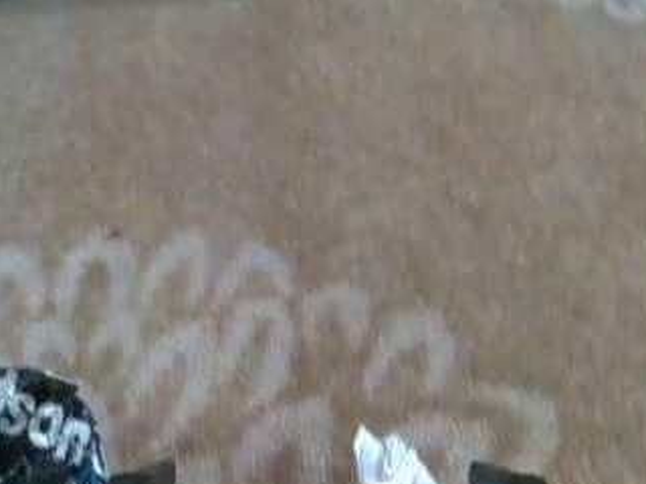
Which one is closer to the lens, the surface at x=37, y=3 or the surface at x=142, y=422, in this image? The surface at x=142, y=422
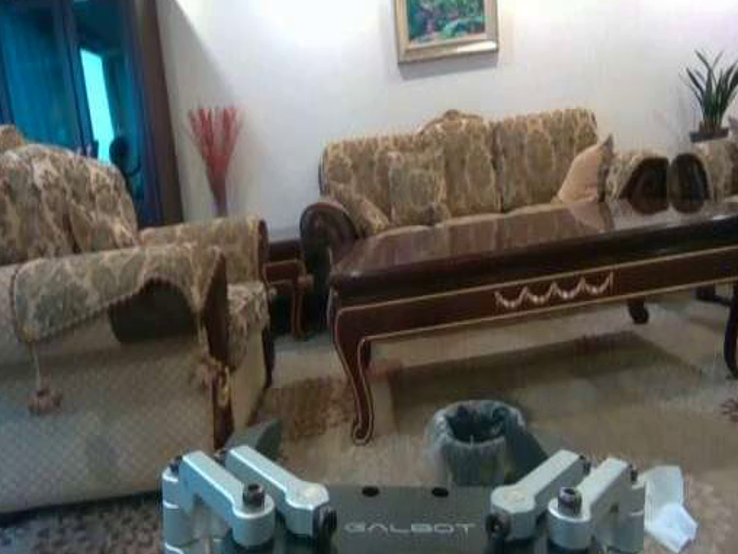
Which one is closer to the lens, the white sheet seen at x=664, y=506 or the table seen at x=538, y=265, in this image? The white sheet
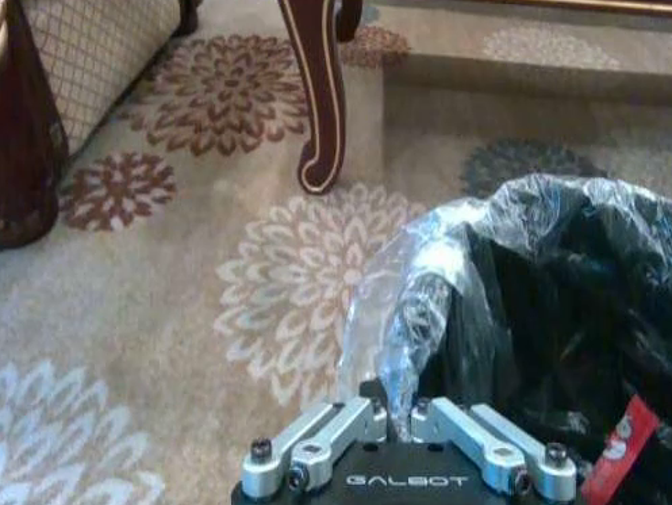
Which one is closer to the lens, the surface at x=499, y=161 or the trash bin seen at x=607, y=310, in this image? The trash bin seen at x=607, y=310
